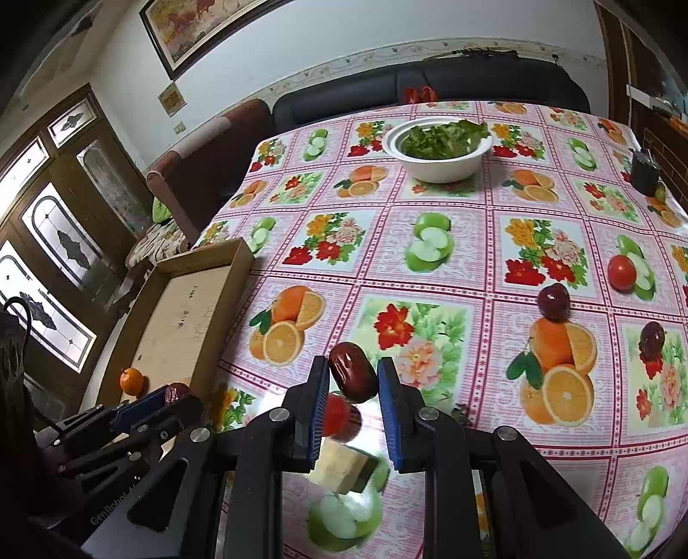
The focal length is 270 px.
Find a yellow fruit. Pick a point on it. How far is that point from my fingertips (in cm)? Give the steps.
Where the fingertips would meet: at (353, 369), depth ≈ 12.9 cm
Yellow fruit: at (283, 342), depth ≈ 24.0 cm
Forward = object depth - fingertip depth = 24.0 - 12.9 = 11.1 cm
Right of the fingertips ≈ -6.5 cm
Down from the fingertips ≈ 0.7 cm
Distance = √(forward² + right² + down²) = √(11.1² + (-6.5)² + 0.7²) = 12.9 cm
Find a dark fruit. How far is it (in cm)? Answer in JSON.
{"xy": [553, 299], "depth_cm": 16.0}
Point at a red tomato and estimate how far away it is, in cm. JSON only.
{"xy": [338, 412], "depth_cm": 16.3}
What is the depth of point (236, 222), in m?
0.42
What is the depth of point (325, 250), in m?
0.30
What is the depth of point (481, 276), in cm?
21.6
